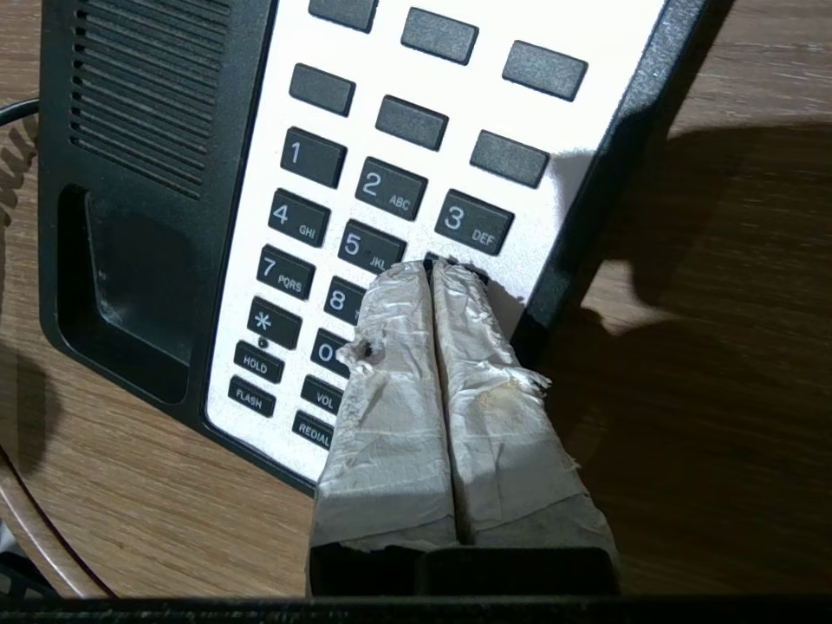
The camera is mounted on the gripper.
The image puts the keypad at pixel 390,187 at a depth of 0.126 m.
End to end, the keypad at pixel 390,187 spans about 0.015 m.
